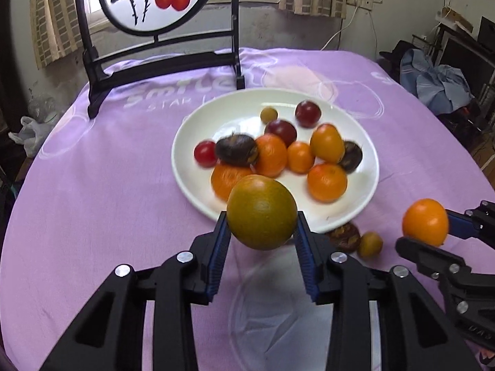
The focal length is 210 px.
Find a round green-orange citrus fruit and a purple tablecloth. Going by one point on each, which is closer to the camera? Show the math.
Round green-orange citrus fruit: pixel (262, 213), depth ≈ 9.7 cm
Purple tablecloth: pixel (92, 197), depth ≈ 21.4 cm
Depths: 9.7 < 21.4
Answer: round green-orange citrus fruit
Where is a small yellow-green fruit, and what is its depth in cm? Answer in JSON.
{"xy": [369, 242], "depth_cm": 17.4}
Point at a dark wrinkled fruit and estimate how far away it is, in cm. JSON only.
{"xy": [342, 238], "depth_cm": 18.0}
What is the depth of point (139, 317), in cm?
5.5
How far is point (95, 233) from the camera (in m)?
0.183
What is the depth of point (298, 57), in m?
0.506
